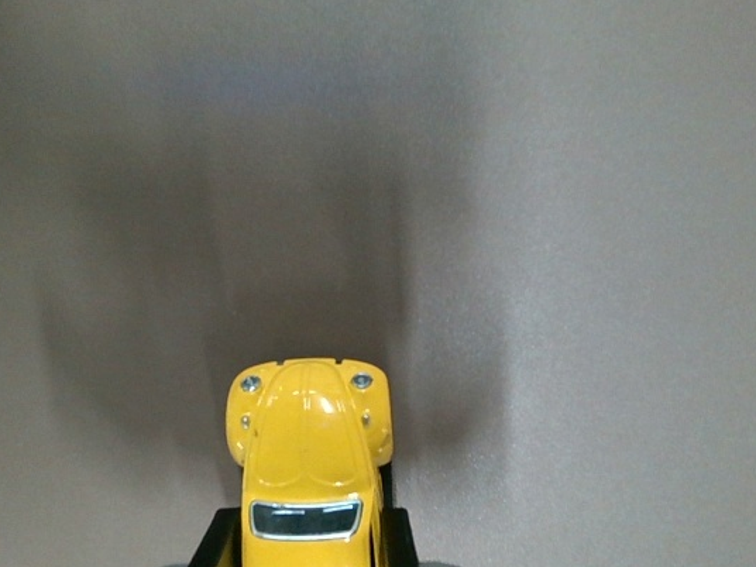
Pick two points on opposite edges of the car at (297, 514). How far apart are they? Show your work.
Real size: about 3.5 cm
Edge pixels: (243, 514), (380, 514)
Size in the image = 380 - 243 = 137 px
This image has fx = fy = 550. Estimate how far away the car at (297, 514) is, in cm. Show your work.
Distance = focal length * real size / size in the image = 550 * 3.5 / 137 = 14.1 cm
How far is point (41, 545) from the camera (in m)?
0.185
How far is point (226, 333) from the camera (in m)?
0.169
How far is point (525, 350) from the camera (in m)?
0.164
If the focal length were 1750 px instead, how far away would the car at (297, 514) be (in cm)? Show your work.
Distance = focal length * real size / size in the image = 1750 * 3.5 / 137 = 44.7 cm
